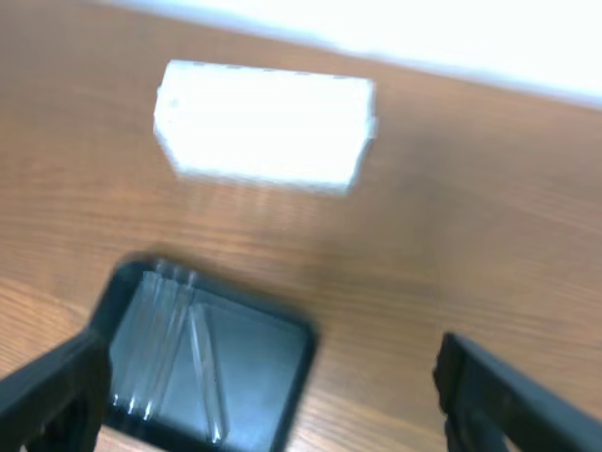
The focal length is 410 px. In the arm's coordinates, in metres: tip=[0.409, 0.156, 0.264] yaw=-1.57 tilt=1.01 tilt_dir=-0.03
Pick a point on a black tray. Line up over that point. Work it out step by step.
Black tray: at (216, 406)
Going straight down, the gripper lands at: (286, 390)
Offset right in the picture ≈ -0.060 m
Offset up in the picture ≈ -0.014 m
Picture right, in the arm's axes = (cos(yaw), sin(yaw)) = (cos(-1.57), sin(-1.57)) = (0.001, -1.000)
Picture up, in the arm's axes = (-sin(yaw), cos(yaw)) = (1.000, 0.001)
Move = offset right × picture right + offset up × picture up = -0.060 × (0.001, -1.000) + (-0.014) × (1.000, 0.001) = (-0.014, 0.060) m
Target = tip + move = (0.409, 0.156) + (-0.014, 0.060) = (0.395, 0.216) m
Distance to move = √((-0.014)² + 0.060²) = 0.062 m
Already lined up (within 0.02 m)? 0.062 ≥ 0.02, so no
